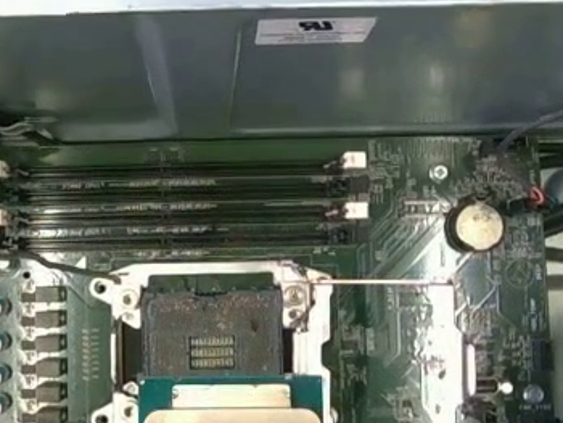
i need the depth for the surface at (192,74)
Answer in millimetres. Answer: Roughly 197 millimetres.
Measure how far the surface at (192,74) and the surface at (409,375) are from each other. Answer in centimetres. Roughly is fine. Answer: Roughly 16 centimetres in a straight line.
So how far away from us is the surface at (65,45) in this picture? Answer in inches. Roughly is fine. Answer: 7 inches or so.
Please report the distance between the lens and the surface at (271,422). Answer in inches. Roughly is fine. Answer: Depth: 6 inches.
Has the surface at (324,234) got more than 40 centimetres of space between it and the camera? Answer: No
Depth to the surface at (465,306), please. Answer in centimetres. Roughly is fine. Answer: That's 28 centimetres.
